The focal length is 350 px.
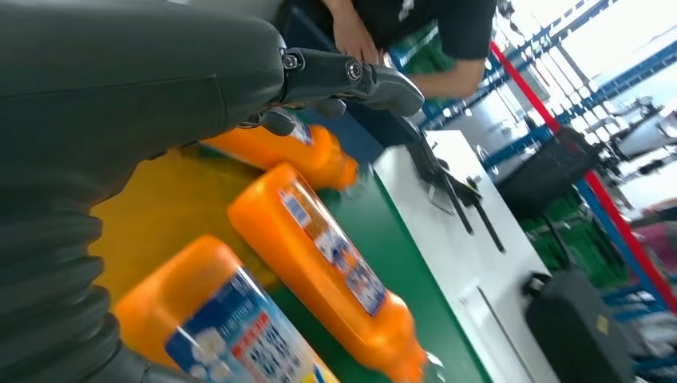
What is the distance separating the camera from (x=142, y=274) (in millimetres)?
274

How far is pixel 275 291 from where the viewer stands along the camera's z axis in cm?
34.8

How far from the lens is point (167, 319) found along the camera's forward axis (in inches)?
8.02

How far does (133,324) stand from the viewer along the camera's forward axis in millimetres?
200

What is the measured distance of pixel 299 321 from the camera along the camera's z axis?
35.0cm

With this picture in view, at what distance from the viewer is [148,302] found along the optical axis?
205 millimetres

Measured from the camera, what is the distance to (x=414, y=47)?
248.2 cm

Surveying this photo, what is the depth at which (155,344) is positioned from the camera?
19.9 centimetres
